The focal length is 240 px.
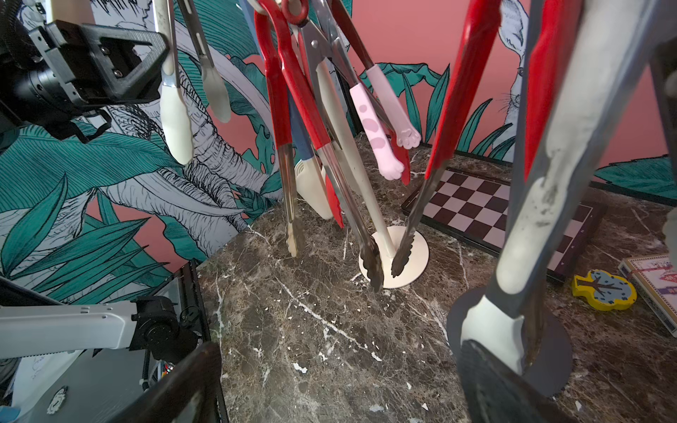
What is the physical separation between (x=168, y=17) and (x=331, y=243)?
444 mm

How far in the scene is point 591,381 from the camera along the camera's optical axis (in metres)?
0.27

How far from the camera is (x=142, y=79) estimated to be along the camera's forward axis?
0.873 feet

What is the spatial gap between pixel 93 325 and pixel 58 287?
1.279ft

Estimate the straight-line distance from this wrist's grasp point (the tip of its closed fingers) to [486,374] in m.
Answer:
0.05

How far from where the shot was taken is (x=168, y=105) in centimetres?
28.5

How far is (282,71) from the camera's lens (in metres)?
0.22

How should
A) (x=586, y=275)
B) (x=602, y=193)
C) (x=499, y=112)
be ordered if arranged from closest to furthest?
(x=586, y=275), (x=602, y=193), (x=499, y=112)

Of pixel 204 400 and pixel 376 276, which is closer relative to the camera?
pixel 204 400

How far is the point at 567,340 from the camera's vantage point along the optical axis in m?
0.30

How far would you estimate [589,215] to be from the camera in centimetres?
36.2

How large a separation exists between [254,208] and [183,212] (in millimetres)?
204

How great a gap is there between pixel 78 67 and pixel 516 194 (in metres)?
0.40

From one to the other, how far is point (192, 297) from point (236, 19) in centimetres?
68.0

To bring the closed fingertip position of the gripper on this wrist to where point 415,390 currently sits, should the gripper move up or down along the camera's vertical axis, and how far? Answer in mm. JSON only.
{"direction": "down", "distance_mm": 173}

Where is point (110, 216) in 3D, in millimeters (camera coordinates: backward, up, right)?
(-602, 3, -572)

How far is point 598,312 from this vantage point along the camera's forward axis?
1.010 feet

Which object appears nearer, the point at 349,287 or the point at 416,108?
the point at 349,287

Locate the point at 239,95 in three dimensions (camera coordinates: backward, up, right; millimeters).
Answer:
(-661, 317, -267)

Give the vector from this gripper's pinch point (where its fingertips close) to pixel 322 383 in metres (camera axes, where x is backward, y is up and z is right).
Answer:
(-0.285, -0.198, -0.021)

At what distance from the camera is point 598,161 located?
0.253 ft

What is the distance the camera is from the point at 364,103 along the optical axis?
226 millimetres

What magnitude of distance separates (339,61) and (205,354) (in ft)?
0.76

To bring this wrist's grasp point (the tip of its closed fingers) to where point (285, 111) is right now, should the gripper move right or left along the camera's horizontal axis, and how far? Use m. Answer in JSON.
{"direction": "left", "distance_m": 0.052}

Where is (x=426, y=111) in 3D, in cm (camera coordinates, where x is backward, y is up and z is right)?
(-65.0, 27.0, 25.0)

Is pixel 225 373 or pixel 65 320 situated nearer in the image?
pixel 65 320

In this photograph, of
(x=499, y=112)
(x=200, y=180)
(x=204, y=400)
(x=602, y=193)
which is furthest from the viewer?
(x=200, y=180)
